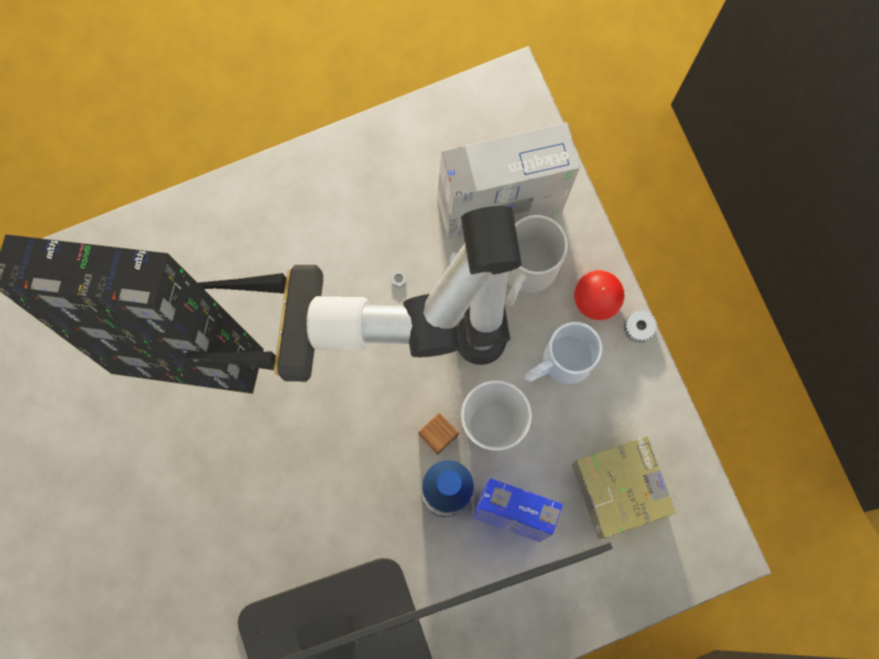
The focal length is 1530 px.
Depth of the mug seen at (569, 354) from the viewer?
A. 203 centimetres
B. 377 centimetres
A
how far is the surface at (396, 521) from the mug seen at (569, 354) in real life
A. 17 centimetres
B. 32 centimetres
B
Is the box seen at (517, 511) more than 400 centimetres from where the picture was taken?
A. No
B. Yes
A
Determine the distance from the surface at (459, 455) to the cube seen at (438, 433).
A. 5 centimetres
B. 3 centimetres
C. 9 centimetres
A
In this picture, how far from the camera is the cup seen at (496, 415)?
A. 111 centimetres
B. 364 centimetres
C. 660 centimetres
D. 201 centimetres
D
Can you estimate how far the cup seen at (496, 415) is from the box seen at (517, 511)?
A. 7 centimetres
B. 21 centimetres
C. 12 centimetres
B
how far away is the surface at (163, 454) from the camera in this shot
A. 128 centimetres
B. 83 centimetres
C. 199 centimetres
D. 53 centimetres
C
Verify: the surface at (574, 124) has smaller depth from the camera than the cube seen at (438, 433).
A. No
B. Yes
A
